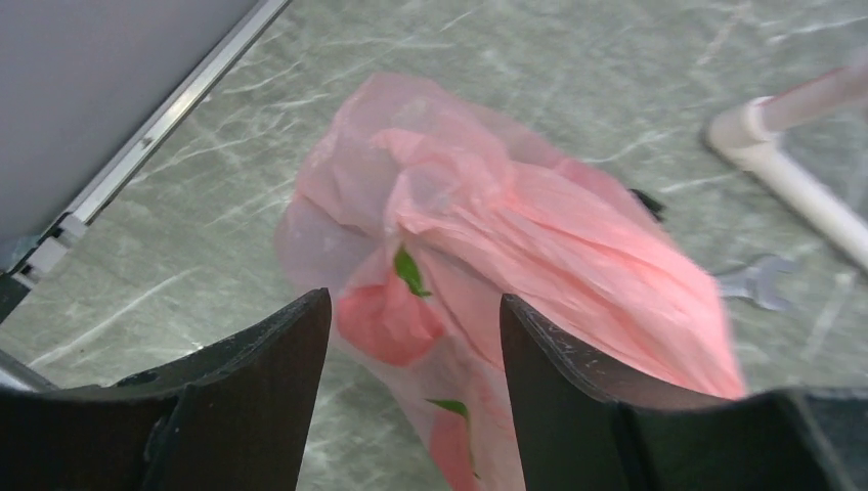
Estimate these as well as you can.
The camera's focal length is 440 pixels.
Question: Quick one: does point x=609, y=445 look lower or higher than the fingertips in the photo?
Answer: lower

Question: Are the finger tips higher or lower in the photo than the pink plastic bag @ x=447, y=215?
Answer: lower

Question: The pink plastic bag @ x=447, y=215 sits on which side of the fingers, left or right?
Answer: right

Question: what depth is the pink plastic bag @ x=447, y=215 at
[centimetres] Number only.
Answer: 16.0

